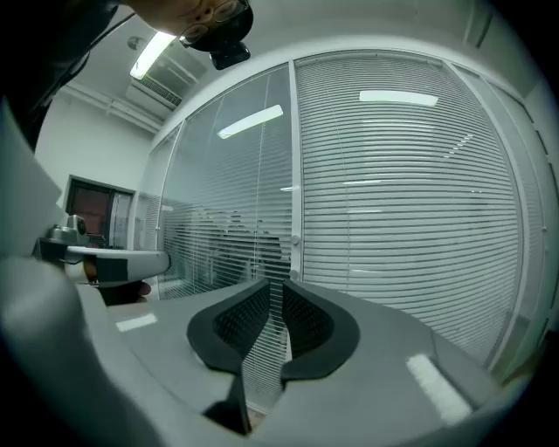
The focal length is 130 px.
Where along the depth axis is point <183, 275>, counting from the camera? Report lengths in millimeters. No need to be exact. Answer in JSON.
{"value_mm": 660}
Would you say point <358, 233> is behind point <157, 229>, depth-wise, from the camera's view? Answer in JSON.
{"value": false}
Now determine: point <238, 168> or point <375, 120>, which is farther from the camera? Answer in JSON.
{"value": "point <238, 168>"}
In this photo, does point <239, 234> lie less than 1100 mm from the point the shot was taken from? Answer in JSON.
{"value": true}
